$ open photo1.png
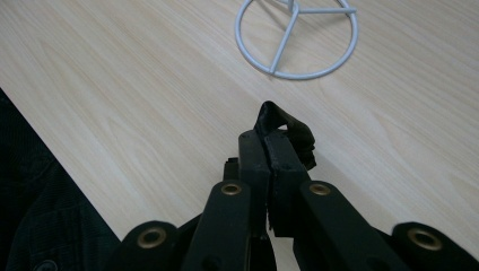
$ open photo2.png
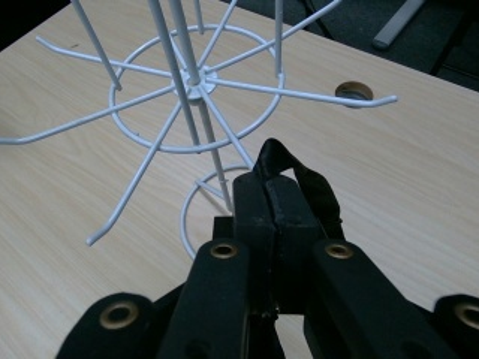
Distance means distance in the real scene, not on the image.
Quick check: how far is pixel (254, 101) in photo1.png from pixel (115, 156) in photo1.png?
about 6.1 in
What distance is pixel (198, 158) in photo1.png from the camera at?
about 9.6 in
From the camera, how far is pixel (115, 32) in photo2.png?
about 21.6 in
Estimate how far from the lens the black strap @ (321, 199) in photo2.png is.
about 4.4 in
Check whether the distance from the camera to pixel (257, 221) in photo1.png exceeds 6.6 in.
nope
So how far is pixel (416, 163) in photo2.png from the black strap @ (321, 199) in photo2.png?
about 12.6 in
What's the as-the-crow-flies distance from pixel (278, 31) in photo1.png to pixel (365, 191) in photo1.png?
about 7.6 in
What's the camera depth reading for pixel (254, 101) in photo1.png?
about 10.2 in
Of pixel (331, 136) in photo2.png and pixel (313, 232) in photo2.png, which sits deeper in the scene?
pixel (331, 136) in photo2.png
